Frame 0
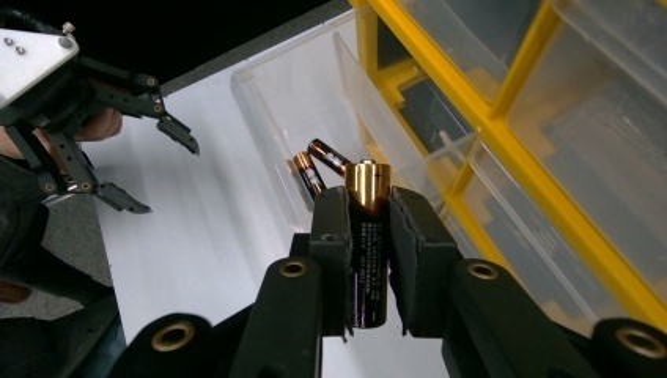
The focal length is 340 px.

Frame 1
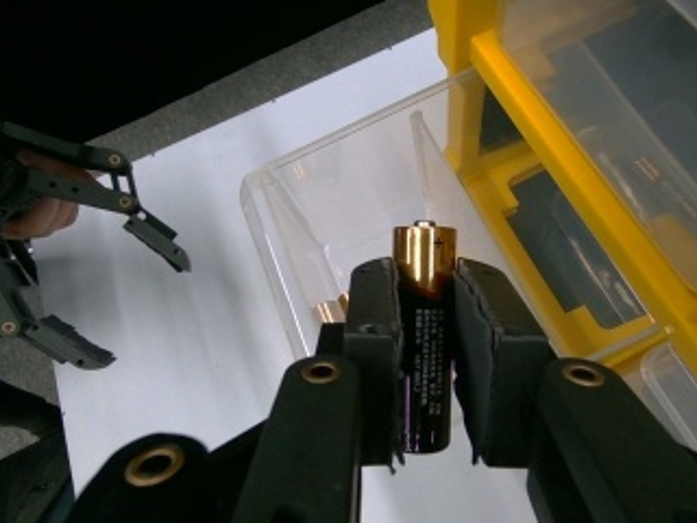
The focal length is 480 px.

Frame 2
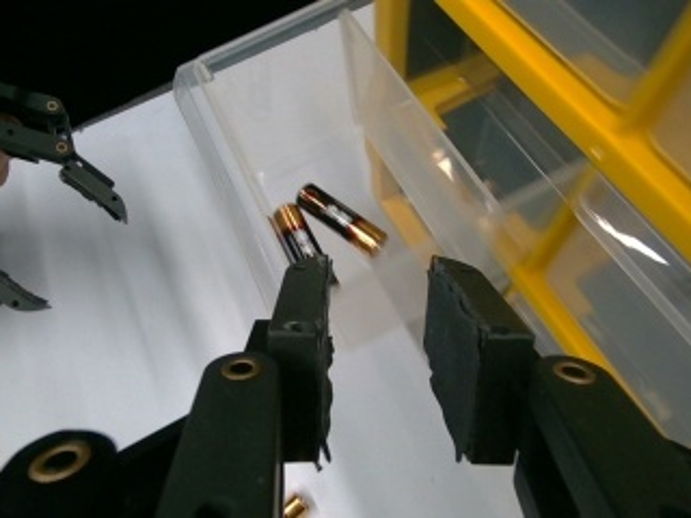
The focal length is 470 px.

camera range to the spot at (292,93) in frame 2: 22.7 cm
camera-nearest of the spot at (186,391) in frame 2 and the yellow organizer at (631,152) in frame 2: the yellow organizer at (631,152) in frame 2
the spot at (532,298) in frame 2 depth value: 21.8 cm
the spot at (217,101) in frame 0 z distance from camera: 47.2 cm
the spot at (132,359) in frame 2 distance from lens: 34.2 cm
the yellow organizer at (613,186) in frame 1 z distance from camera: 13.8 cm
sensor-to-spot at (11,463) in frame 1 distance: 50.1 cm
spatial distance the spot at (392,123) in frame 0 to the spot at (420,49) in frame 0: 4.5 cm
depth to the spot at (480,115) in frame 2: 26.3 cm
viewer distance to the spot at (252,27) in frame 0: 117.9 cm
